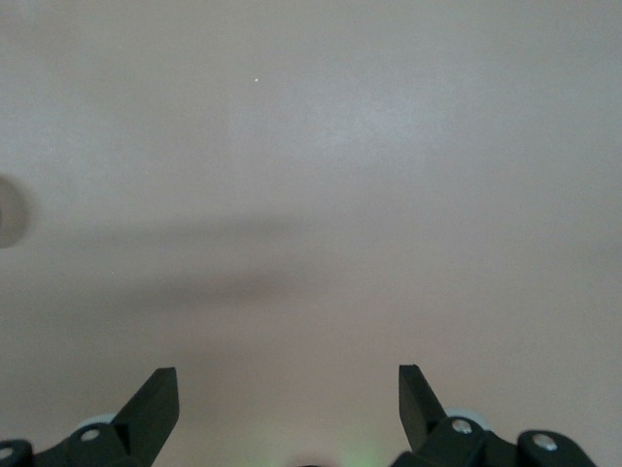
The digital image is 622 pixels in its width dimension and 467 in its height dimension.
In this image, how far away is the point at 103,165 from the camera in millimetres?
592

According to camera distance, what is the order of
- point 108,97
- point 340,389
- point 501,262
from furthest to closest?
point 340,389 > point 501,262 > point 108,97

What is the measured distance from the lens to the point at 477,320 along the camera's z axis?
2.133 ft

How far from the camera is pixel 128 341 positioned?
0.649 meters

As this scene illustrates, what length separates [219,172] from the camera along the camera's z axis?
0.596 meters

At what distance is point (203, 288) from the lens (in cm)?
63.3

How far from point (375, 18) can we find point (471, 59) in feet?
0.522

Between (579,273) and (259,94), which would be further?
(579,273)

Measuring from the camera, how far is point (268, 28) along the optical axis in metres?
0.557

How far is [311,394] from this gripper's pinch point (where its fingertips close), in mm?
558

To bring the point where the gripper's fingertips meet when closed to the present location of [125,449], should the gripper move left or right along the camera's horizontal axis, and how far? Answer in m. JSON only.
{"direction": "left", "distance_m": 0.045}

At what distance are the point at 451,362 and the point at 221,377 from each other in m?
0.410

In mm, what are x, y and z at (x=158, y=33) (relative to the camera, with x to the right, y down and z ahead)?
(-231, -300, 556)

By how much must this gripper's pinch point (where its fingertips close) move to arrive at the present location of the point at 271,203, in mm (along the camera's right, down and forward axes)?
(-56, -110, 443)

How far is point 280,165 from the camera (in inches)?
23.44

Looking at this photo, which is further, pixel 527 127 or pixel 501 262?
pixel 501 262

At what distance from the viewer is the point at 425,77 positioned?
573mm

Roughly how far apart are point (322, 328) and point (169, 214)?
1.042ft

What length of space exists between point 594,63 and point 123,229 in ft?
2.568

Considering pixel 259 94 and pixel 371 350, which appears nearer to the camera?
pixel 259 94

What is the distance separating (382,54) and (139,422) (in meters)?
0.580

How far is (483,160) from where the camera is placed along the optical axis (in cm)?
59.8

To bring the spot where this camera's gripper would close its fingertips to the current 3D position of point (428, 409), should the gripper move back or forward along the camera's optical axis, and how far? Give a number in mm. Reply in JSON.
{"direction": "back", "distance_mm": 49}

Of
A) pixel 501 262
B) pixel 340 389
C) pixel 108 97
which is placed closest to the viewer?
pixel 108 97

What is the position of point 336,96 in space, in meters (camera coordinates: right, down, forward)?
(0.036, -0.212, 0.577)

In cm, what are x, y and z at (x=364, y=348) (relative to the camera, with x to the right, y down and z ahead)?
(9.0, 19.9, 65.8)

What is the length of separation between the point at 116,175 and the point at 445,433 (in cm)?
62.3
